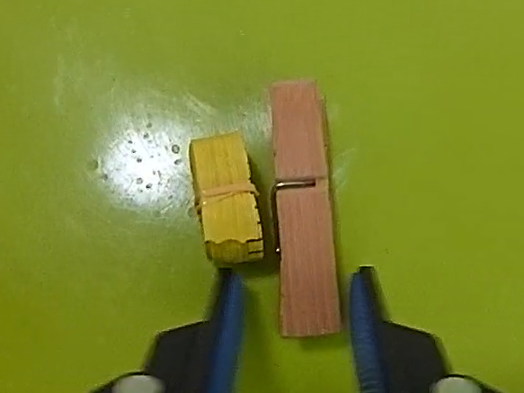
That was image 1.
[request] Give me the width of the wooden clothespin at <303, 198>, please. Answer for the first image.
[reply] 1.3 cm
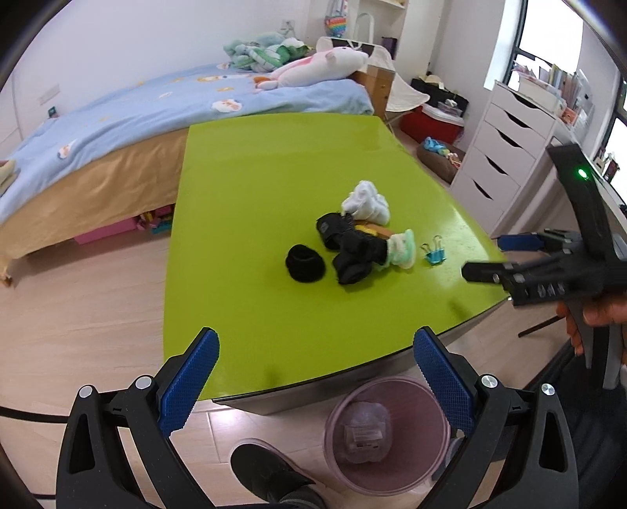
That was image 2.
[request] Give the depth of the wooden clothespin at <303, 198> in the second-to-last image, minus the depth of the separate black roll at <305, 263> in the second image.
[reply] -9.9 cm
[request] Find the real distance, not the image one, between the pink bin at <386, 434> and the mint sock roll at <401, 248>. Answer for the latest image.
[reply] 45.0 cm
